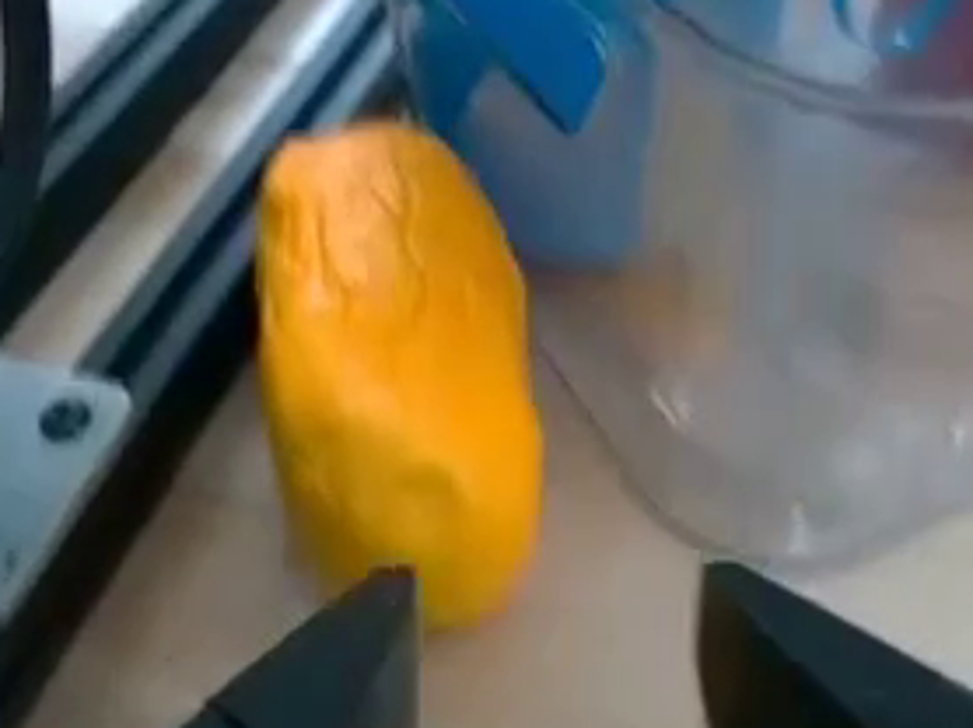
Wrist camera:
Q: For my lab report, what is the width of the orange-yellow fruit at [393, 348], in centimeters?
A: 4.3 centimeters
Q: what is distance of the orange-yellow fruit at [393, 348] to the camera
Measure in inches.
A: 7.0 inches
